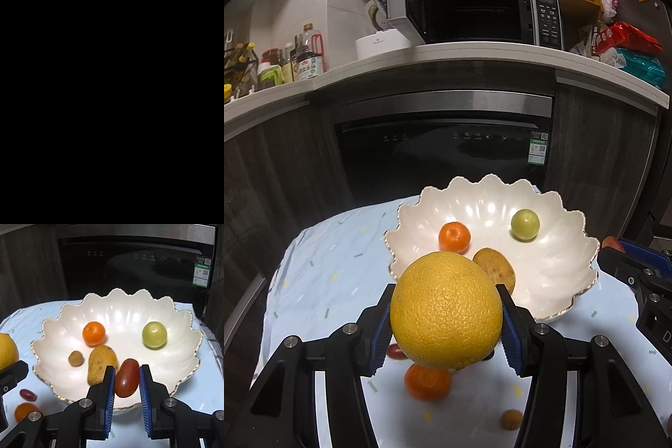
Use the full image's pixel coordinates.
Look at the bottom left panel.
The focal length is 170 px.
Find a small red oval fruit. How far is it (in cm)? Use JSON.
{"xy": [127, 378], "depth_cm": 11.2}
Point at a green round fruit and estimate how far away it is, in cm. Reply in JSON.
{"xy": [154, 335], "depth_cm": 29.7}
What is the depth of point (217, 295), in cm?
43.1
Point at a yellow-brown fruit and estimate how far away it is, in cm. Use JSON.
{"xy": [101, 363], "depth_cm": 25.3}
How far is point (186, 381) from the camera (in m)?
0.26
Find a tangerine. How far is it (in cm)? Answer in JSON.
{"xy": [94, 333], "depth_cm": 31.4}
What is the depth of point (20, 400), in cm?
23.3
